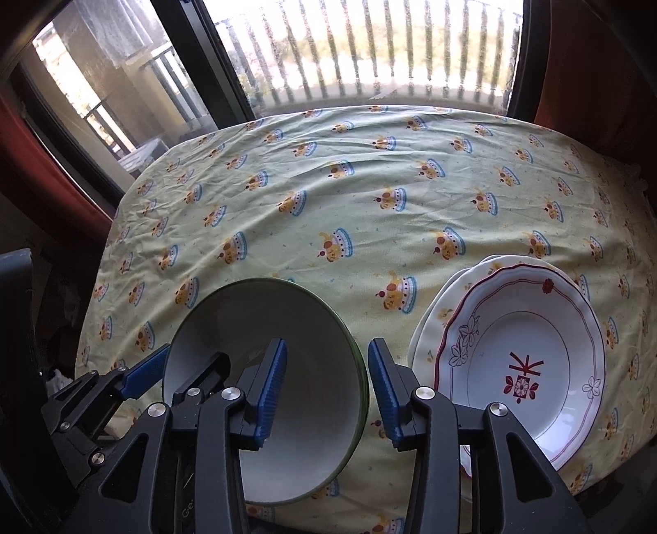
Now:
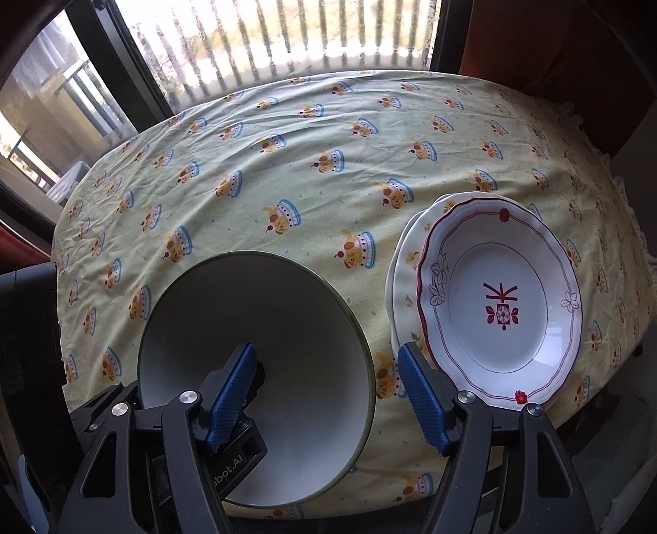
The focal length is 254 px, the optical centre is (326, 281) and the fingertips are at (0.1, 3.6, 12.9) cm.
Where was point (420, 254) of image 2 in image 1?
[452, 312]
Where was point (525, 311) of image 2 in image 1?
[544, 388]
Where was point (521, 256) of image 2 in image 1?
[556, 331]
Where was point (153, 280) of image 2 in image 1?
[204, 275]
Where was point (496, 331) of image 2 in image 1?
[509, 403]
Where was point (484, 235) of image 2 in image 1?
[523, 303]
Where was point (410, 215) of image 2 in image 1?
[456, 269]
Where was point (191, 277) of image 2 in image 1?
[235, 290]
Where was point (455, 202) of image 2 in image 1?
[501, 265]
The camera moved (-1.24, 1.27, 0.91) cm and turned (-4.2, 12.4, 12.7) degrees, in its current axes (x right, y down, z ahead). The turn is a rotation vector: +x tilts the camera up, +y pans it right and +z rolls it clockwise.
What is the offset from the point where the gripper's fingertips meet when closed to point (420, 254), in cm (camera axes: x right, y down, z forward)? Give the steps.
Same point in image 1: (452, 312)
Lens distortion: too large to triangulate
Depth ≈ 17.5 cm
Right of the camera ≈ 6.8 cm
Down from the camera ≈ -2.0 cm
From the fingertips = (right, down, depth) - fingertips = (6.8, -2.0, 17.5) - (0.1, 3.6, 12.9) = (6.7, -5.6, 4.6) cm
Would closing now pinch that exact spot? no
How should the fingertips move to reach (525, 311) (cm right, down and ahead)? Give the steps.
Same point in image 1: (544, 388)
Lens distortion: too large to triangulate
Depth ≈ 17.1 cm
Right of the camera ≈ 17.5 cm
Down from the camera ≈ 2.6 cm
From the fingertips = (right, down, depth) - fingertips = (17.5, 2.6, 17.1) - (0.1, 3.6, 12.9) = (17.4, -1.0, 4.2) cm
Would closing now pinch that exact spot? no
